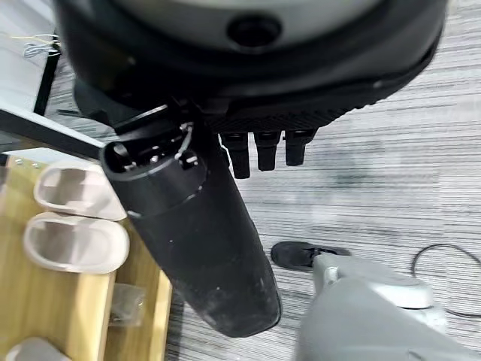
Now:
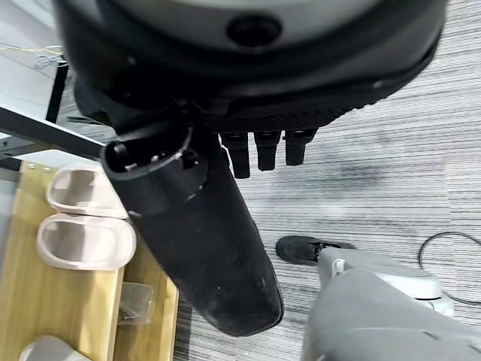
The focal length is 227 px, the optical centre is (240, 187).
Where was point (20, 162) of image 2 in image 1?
[7, 157]
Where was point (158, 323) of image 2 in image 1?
[148, 325]
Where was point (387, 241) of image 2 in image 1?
[381, 251]
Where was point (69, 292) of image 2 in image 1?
[56, 294]
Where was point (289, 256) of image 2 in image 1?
[284, 261]
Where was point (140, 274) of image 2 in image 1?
[131, 276]
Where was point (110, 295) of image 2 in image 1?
[100, 298]
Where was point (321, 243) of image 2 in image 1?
[316, 248]
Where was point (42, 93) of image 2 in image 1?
[32, 83]
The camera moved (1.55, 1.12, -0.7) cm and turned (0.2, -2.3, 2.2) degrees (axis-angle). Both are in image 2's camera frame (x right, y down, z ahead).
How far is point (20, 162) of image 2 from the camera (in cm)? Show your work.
Same point in image 1: (7, 157)
Lens distortion: small
Corrected for the turn = (7, 157) rotated by (-0.2, 2.3, -2.2) degrees = (24, 167)
Parallax in y = 167 − 162 = 5 px, too small to triangulate
Depth ≈ 48.3 cm
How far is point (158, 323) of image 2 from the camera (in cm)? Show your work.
Same point in image 1: (148, 325)
Lens distortion: small
Corrected for the turn = (148, 325) rotated by (-0.2, 2.3, -2.2) degrees = (164, 327)
Parallax in x = 164 − 158 = 6 px, too small to triangulate
Depth ≈ 57.4 cm
